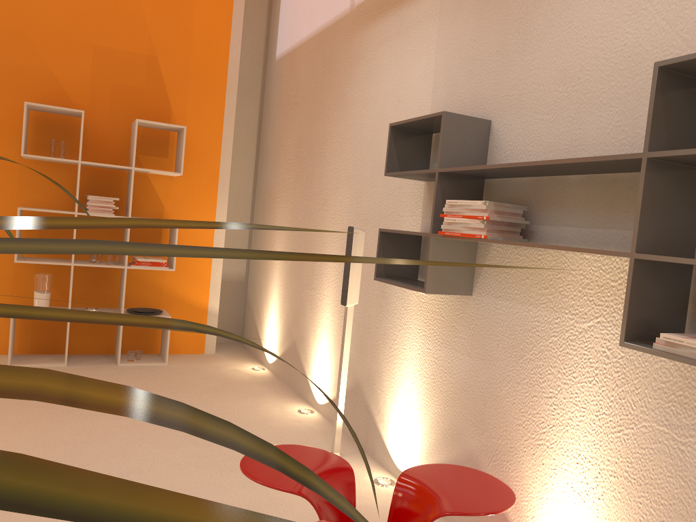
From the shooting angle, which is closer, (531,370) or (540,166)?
(540,166)

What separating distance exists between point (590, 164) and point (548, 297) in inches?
23.8

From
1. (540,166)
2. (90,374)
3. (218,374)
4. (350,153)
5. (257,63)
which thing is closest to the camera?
(540,166)

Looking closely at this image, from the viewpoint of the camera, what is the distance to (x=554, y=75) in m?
2.35

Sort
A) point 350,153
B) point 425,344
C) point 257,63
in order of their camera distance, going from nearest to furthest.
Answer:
1. point 425,344
2. point 350,153
3. point 257,63

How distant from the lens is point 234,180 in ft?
19.9

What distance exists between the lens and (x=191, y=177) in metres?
5.41

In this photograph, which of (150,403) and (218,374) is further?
(218,374)

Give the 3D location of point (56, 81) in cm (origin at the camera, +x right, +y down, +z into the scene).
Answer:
(-237, -146, 489)

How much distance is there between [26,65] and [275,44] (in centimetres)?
213

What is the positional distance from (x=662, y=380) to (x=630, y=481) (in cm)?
35

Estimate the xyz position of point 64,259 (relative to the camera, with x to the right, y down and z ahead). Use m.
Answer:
(-2.31, -0.01, 4.93)

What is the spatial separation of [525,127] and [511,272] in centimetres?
60

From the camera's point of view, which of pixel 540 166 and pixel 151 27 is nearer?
pixel 540 166

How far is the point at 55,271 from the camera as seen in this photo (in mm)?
5017

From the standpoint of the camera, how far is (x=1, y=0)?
15.3 feet

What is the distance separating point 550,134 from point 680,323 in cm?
91

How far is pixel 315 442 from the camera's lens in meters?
3.64

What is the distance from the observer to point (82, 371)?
183 inches

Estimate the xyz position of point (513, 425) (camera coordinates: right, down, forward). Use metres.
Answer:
(0.67, 0.66, 2.43)

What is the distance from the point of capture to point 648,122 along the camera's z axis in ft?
5.44

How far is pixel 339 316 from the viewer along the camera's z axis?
4010 millimetres

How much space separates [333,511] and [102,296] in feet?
12.4
